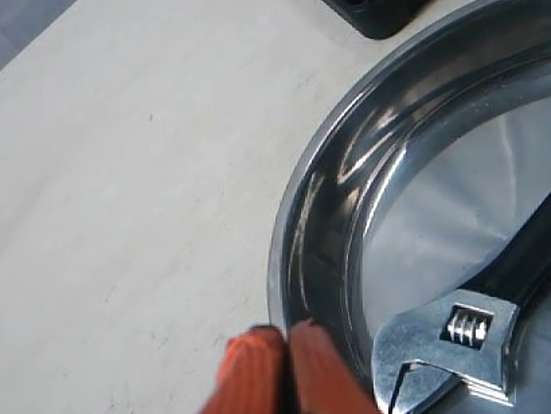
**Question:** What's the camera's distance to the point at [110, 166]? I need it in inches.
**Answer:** 17 in

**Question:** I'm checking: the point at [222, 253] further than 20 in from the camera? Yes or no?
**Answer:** no

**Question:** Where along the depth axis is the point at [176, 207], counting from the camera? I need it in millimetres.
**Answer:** 387 mm

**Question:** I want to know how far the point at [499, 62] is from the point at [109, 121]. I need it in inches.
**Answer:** 11 in

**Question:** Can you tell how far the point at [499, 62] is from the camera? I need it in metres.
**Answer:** 0.30 m

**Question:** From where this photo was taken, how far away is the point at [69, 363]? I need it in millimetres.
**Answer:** 360 mm

